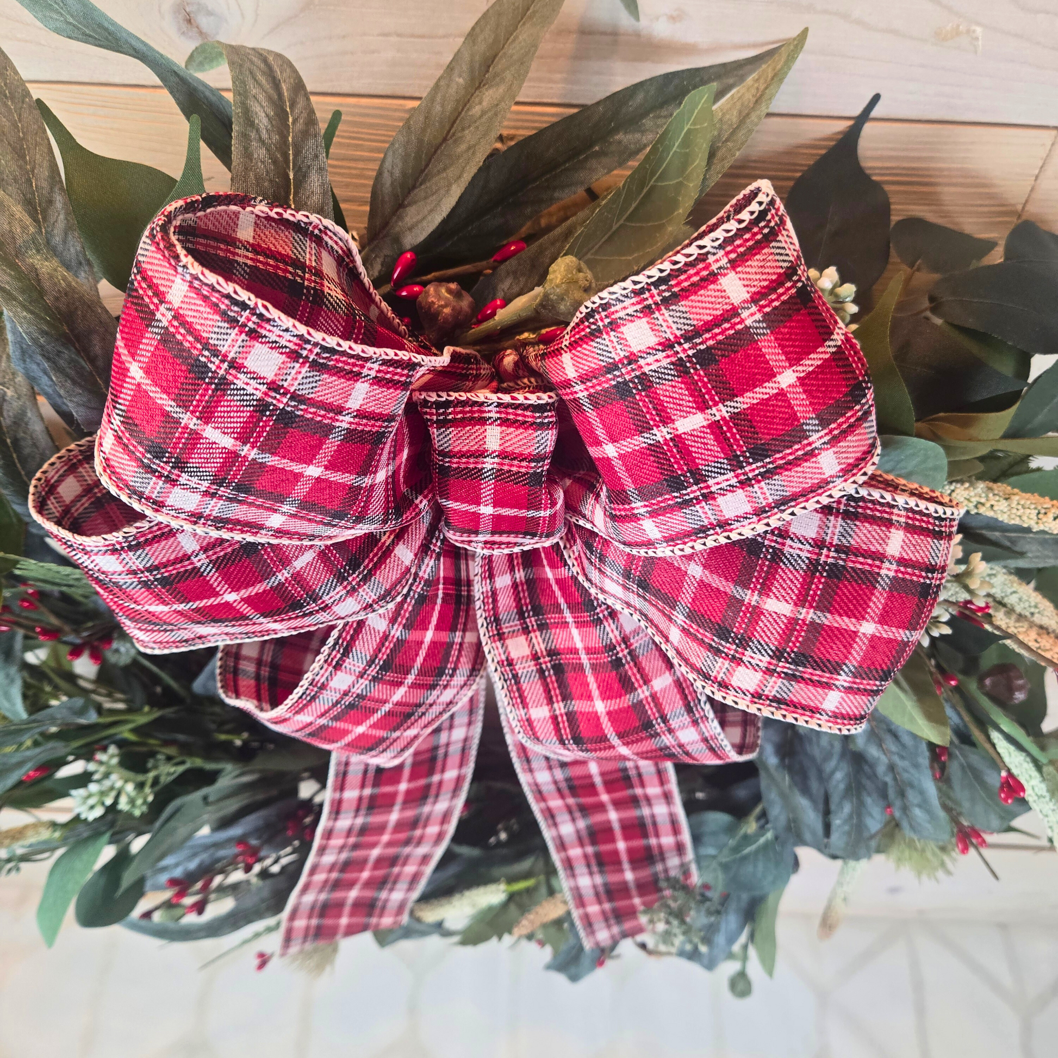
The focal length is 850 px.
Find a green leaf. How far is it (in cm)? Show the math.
Location: (568, 159)
Edge pixels: (419, 254), (778, 48)
Span in pixels = sqrt((778 - 419)^2 + (254 - 48)^2) = 414 px
Actual span ≈ 15.1 cm
Distance = focal length * actual span / span in pixels = 850 * 15.1 / 414 = 31.0 cm
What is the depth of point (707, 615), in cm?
29.4
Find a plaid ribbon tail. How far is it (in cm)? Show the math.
Location: (382, 833)
Edge pixels: (289, 953), (484, 685)
Span in pixels = sqrt((484 - 289)^2 + (953 - 685)^2) = 331 px
Actual span ≈ 17.5 cm
Distance = focal length * actual span / span in pixels = 850 * 17.5 / 331 = 44.9 cm
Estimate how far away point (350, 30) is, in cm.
31.0
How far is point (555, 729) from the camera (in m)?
0.364
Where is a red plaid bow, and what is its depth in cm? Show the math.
Location: (501, 539)
Edge pixels: (43, 469), (932, 602)
Span in pixels = sqrt((932 - 43)^2 + (602 - 469)^2) = 899 px
Actual span ≈ 30.0 cm
Distance = focal length * actual span / span in pixels = 850 * 30.0 / 899 = 28.4 cm
